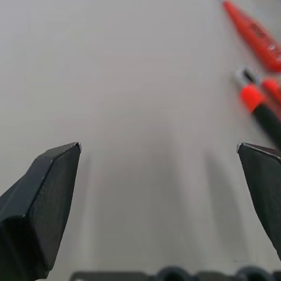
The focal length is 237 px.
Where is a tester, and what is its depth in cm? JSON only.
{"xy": [255, 37], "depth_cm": 19.6}
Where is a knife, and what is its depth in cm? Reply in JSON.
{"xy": [273, 125], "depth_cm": 15.2}
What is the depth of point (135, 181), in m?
0.132
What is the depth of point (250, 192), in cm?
9.3
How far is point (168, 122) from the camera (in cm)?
15.4
